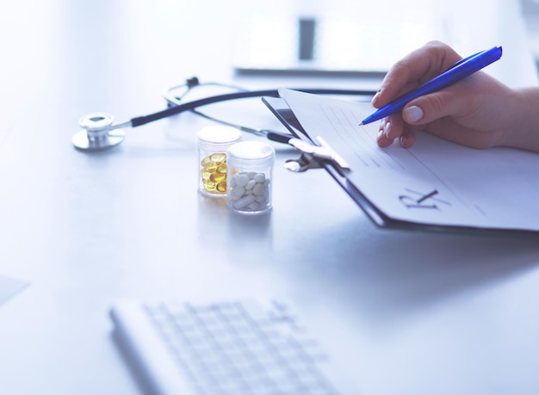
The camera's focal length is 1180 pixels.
How far apart are the blue pen seen at (x=439, y=81) and the stethoscope seen at (x=115, y=134) in real space, point to point? -> 298 millimetres.
What's the distance to the stethoscope seen at (x=115, y=134) from the camera position? -> 1078 millimetres.
I wonder if the stethoscope tubing seen at (x=235, y=96) is further away from the camera than the metal clip on clipboard seen at (x=314, y=157). -> Yes.
Give me the range from the camera to the jar of white pills seen at (x=250, y=176). -> 942 millimetres.
How do the spot at (x=529, y=144) and the spot at (x=450, y=266) compare, which is closer to the camera? -> The spot at (x=450, y=266).
In this photo, does the blue pen seen at (x=439, y=81) lie less than 2000 millimetres from the point the shot was taken from? -> Yes.
Guess how far the stethoscope chest piece seen at (x=97, y=132) is from the lens. -> 1055 millimetres.
